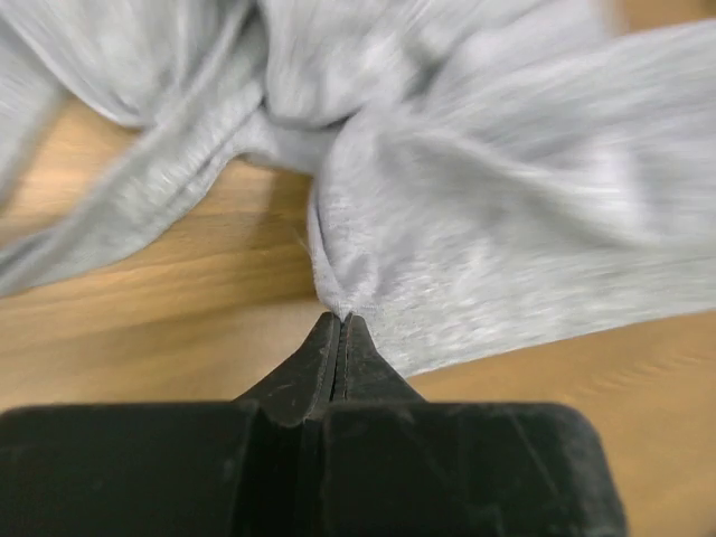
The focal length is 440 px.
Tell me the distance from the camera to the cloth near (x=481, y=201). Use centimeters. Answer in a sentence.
The camera is 19.5cm from the cloth near (x=481, y=201).
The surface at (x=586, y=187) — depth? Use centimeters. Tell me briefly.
Looks like 18.9cm.
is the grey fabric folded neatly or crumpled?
It's crumpled, with loose folds and wrinkles.
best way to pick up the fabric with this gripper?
Pinch a loose edge or fold between the fingertips and lift slowly so it doesn't slip.
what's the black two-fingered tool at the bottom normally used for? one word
Gripping
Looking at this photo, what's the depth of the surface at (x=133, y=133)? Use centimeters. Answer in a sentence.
That's 17.7cm.
